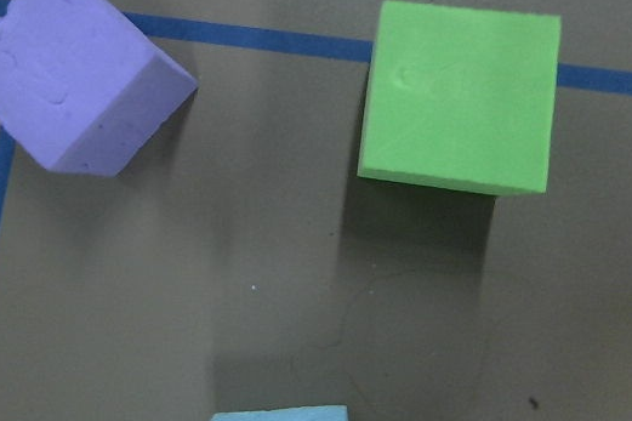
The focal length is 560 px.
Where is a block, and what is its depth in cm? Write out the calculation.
Pixel: (75, 83)
Edges: (2, 18), (142, 144)
Size in pixels = sqrt((142 - 2)^2 + (144 - 18)^2) = 188 px
Physical size ≈ 7.6 cm
Depth = focal length * physical size / size in pixels = 560 * 7.6 / 188 = 22.6 cm
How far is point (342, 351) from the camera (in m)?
0.25
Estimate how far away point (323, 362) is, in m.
0.25
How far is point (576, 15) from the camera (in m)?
0.25
